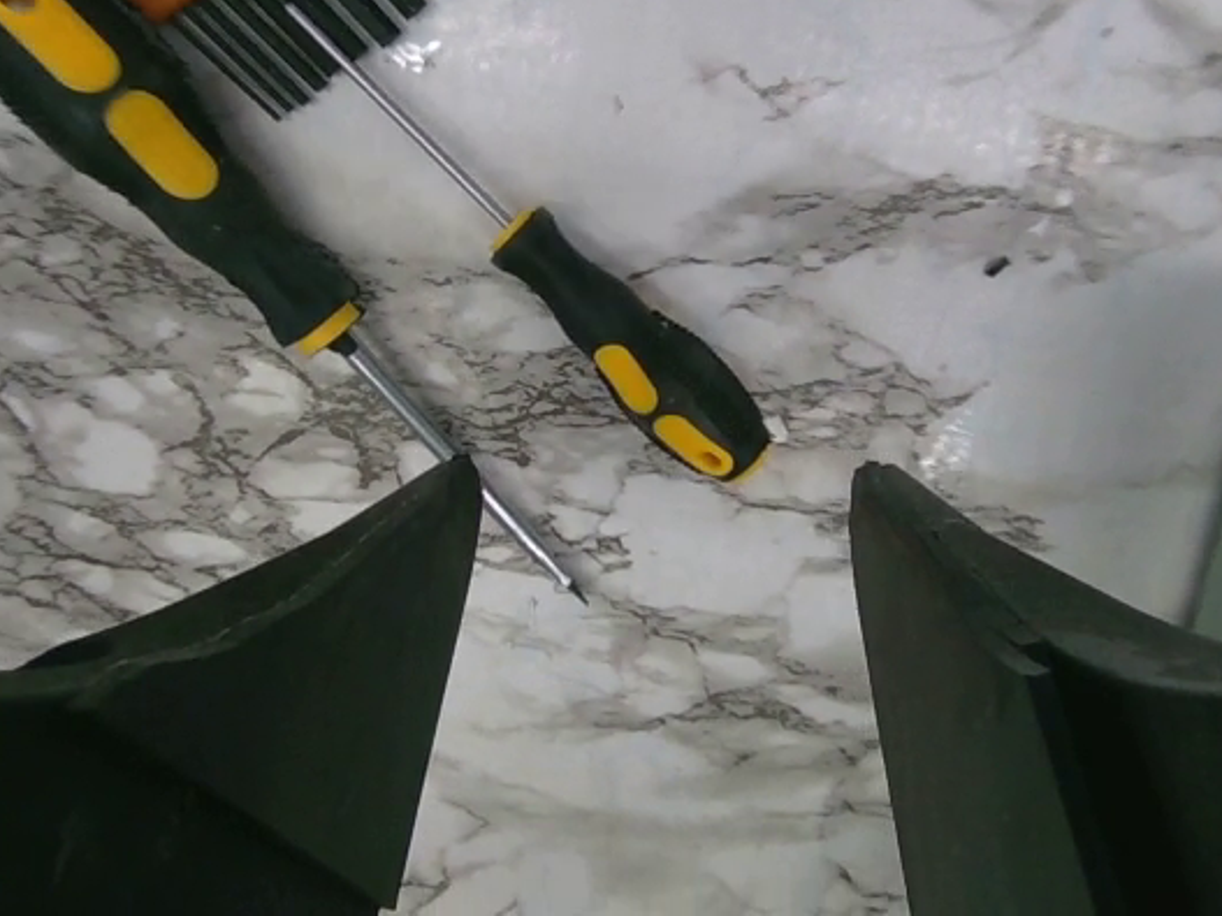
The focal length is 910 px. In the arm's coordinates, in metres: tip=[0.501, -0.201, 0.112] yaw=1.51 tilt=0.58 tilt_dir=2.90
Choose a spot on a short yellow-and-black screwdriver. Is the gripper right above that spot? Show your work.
Short yellow-and-black screwdriver: at (668, 381)
Going straight down, the gripper lands at: (647, 363)
Gap right in the image ≈ 0.005 m
Gap up in the image ≈ -0.004 m
Image right, in the arm's axes = (cos(yaw), sin(yaw)) = (cos(1.51), sin(1.51)) = (0.061, 0.998)
Image up, in the arm's axes = (-sin(yaw), cos(yaw)) = (-0.998, 0.061)
Move = gap right × image right + gap up × image up = 0.005 × (0.061, 0.998) + (-0.004) × (-0.998, 0.061) = (0.004, 0.005) m
Goal = tip + move = (0.501, -0.201) + (0.004, 0.005) = (0.505, -0.196) m
Length of the move = √(0.004² + 0.005²) = 0.006 m
Lined up (within 0.02 m)? 0.006 < 0.02, so yes
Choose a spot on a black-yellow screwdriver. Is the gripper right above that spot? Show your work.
Black-yellow screwdriver: at (56, 47)
Going straight down, the gripper lands at: (647, 363)
Gap right in the image ≈ -0.112 m
Gap up in the image ≈ 0.070 m
Image right, in the arm's axes = (cos(yaw), sin(yaw)) = (cos(1.51), sin(1.51)) = (0.061, 0.998)
Image up, in the arm's axes = (-sin(yaw), cos(yaw)) = (-0.998, 0.061)
Move = gap right × image right + gap up × image up = -0.112 × (0.061, 0.998) + 0.070 × (-0.998, 0.061) = (-0.077, -0.108) m
Goal = tip + move = (0.501, -0.201) + (-0.077, -0.108) = (0.424, -0.309) m
Length of the move = √((-0.077)² + (-0.108)²) = 0.133 m
Lined up (within 0.02 m)? 0.133 ≥ 0.02, so no
